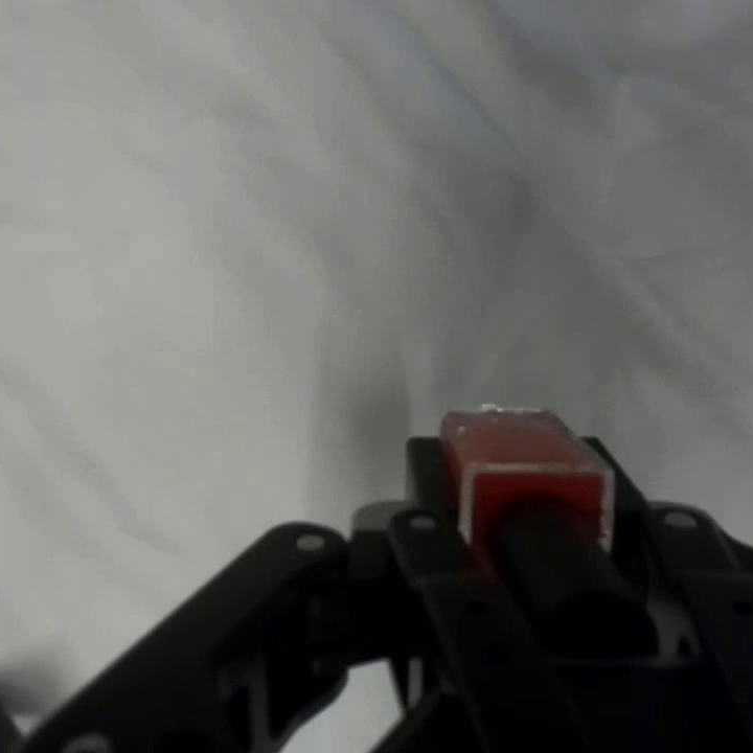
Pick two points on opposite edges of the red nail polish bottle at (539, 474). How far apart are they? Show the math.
Physical size ≈ 2.8 cm
Endpoints: (455, 483), (609, 467)
Size in pixels = sqrt((609 - 455)^2 + (483 - 467)^2) = 155 px
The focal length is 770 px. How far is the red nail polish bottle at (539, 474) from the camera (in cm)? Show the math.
Depth = focal length * physical size / size in pixels = 770 * 2.8 / 155 = 13.9 cm
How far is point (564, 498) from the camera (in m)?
0.135
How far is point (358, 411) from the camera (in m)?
0.213
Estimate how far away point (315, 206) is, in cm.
20.2
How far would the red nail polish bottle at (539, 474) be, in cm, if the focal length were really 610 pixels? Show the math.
Depth = focal length * physical size / size in pixels = 610 * 2.8 / 155 = 11.0 cm
